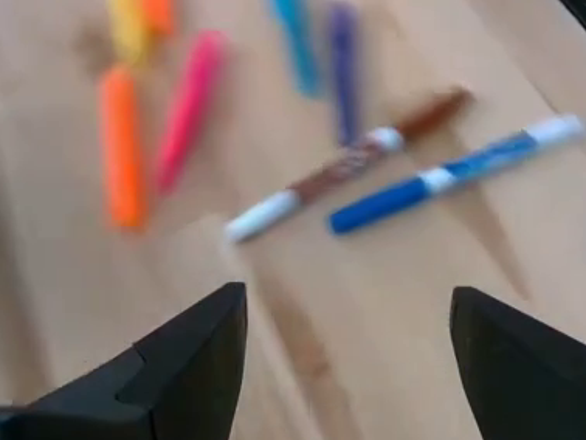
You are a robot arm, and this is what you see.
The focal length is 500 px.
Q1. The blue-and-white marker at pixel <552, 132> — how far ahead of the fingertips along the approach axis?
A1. 157 mm

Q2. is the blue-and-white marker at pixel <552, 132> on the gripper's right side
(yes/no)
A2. Yes

